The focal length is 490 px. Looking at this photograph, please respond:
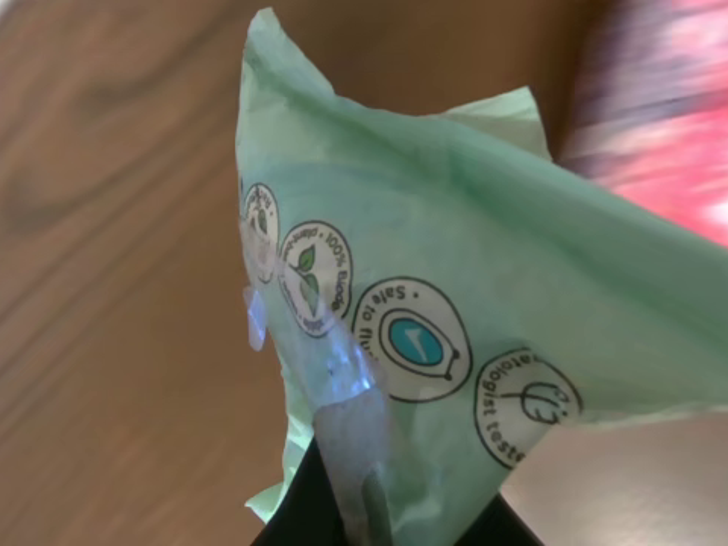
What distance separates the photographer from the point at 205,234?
0.795ft

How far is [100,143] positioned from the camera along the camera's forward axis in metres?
0.251

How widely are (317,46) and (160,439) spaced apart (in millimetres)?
209

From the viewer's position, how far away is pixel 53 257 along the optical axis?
261 millimetres

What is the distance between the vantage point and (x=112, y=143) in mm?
250

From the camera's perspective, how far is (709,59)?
141 mm

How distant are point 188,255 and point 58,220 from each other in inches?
3.02

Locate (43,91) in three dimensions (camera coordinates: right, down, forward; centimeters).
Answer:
(-16.6, -9.4, 25.6)

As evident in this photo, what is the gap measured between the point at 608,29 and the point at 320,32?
12.3cm

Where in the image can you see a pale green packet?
(504, 304)

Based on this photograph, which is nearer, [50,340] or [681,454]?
[681,454]

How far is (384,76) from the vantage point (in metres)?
0.219

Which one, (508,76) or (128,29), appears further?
(128,29)

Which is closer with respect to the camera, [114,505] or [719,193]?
[719,193]

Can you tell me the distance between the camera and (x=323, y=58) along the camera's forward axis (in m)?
0.224

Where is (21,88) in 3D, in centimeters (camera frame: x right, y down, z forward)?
(-17.9, -9.6, 25.9)

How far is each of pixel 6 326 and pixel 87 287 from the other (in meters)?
0.056

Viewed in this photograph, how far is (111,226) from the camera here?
25.3 cm
